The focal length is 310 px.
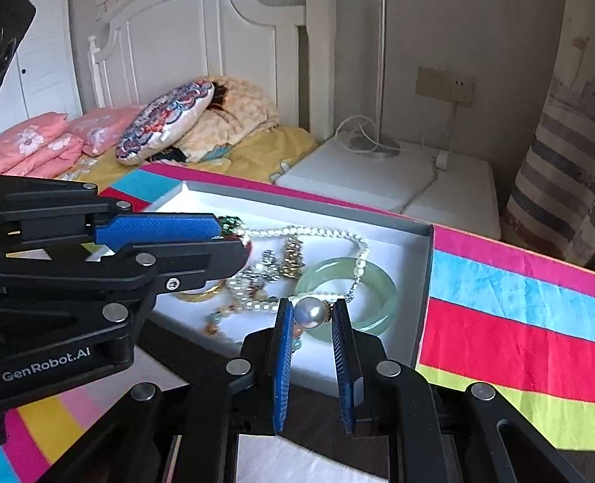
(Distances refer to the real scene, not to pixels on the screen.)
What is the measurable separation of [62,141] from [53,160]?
8.7 cm

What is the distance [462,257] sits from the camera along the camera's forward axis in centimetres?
27.6

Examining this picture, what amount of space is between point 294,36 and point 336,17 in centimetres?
15.1

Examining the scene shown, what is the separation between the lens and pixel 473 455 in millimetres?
46

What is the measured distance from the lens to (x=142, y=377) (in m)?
0.19

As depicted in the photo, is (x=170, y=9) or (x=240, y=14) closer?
(x=240, y=14)

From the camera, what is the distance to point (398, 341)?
0.668 feet

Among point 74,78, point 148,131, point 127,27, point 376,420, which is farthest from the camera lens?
point 74,78

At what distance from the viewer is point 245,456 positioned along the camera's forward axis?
15.1cm

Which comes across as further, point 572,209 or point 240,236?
point 572,209

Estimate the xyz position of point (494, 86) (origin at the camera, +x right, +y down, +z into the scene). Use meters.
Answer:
(0.565, -0.446, 0.672)

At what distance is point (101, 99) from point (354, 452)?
214.2cm

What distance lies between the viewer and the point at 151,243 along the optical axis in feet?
0.34

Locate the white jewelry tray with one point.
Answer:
(423, 274)

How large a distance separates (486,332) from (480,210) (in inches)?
19.03

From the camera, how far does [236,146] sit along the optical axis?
0.91 m

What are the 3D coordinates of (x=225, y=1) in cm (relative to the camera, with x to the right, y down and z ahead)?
(-27.3, -86.2, 84.1)

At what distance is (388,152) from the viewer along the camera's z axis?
83.1 cm

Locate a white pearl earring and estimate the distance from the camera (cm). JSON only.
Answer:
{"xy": [310, 310], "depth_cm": 12.0}
